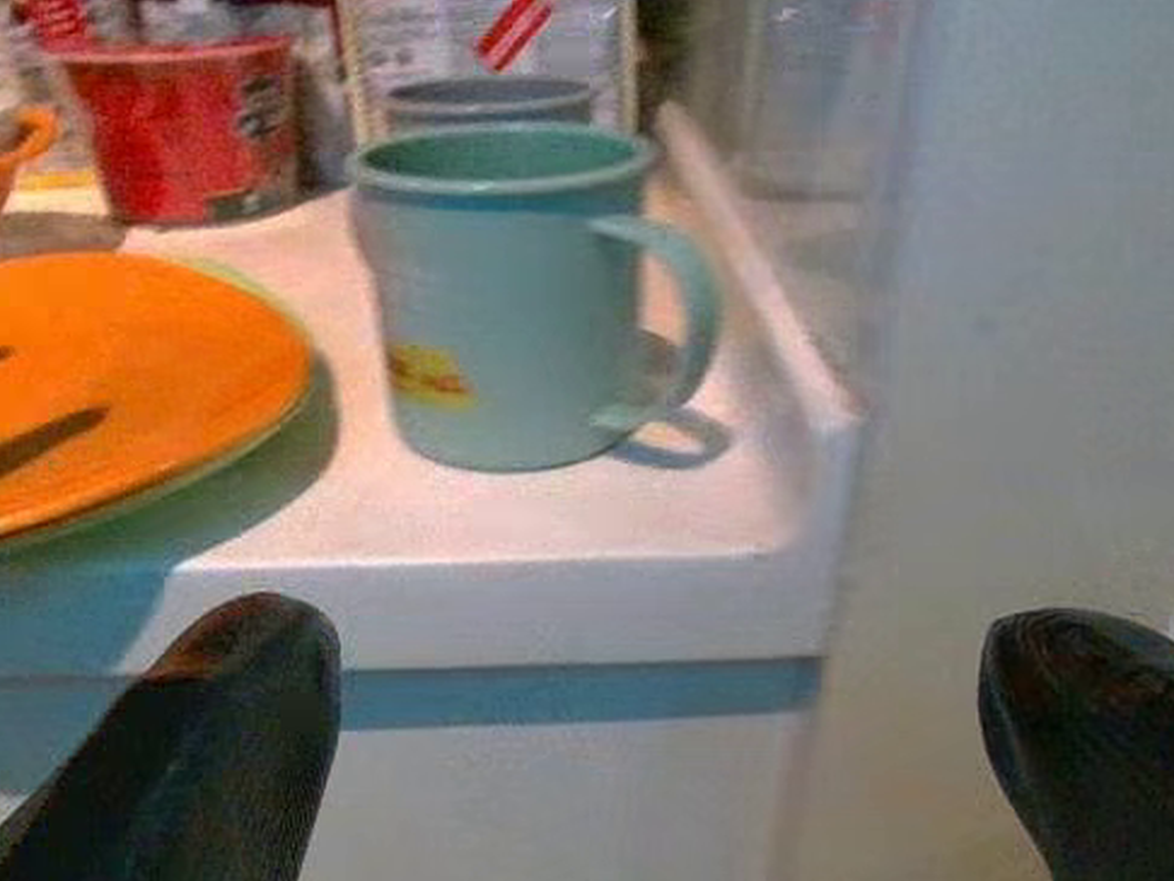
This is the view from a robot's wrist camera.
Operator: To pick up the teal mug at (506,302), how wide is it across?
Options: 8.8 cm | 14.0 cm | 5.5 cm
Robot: 8.8 cm
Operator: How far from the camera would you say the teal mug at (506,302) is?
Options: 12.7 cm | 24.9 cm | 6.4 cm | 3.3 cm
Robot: 24.9 cm
